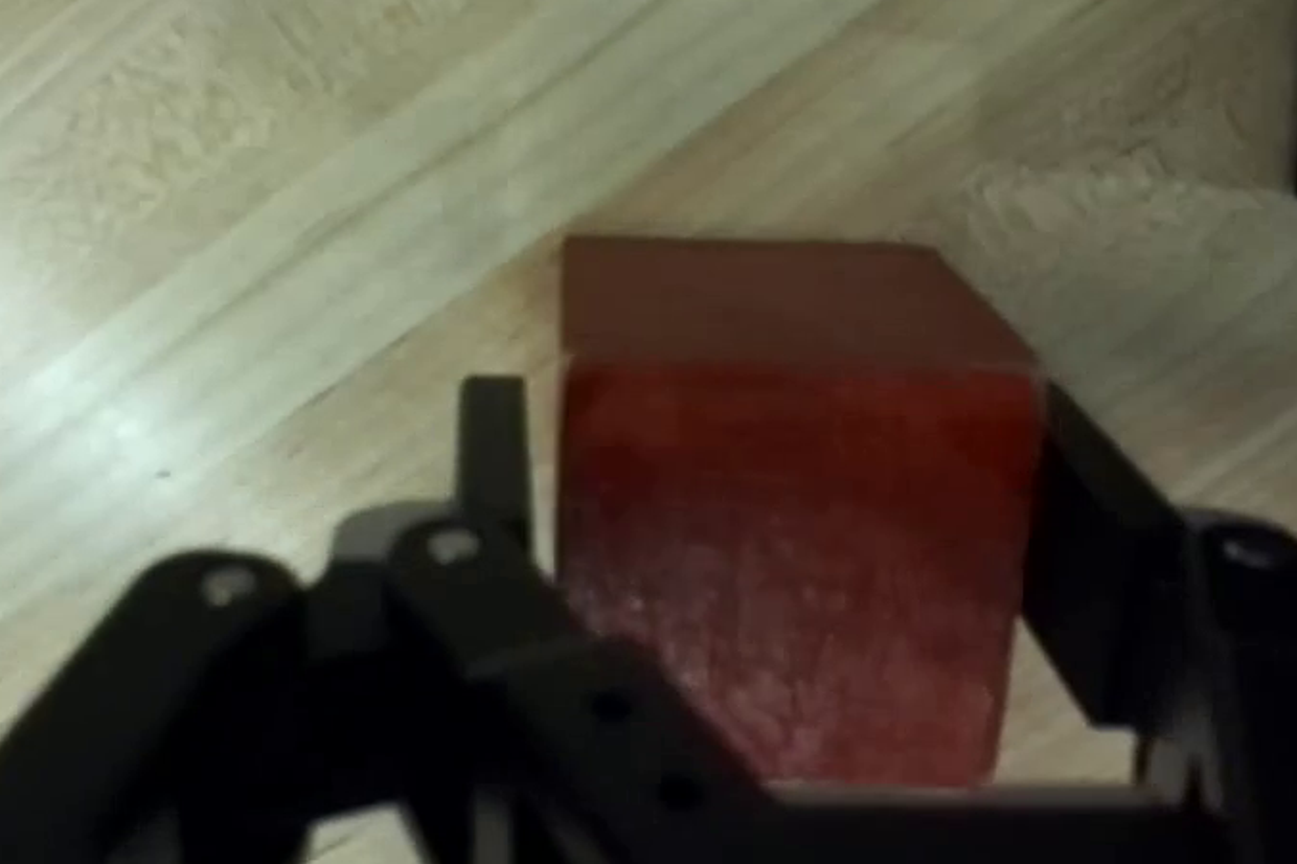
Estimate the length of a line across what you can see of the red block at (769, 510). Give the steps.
Physical size: about 5.0 cm
Edge pixels: (556, 504), (1031, 518)
Size in pixels = sqrt((1031 - 556)^2 + (518 - 504)^2) = 475 px
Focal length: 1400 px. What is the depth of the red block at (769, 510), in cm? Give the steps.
Depth = focal length * physical size / size in pixels = 1400 * 5.0 / 475 = 14.7 cm
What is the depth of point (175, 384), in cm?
20.4
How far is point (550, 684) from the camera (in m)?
0.10
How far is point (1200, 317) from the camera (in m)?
0.19
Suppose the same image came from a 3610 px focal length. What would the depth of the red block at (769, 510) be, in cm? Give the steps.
Depth = focal length * physical size / size in pixels = 3610 * 5.0 / 475 = 38.0 cm
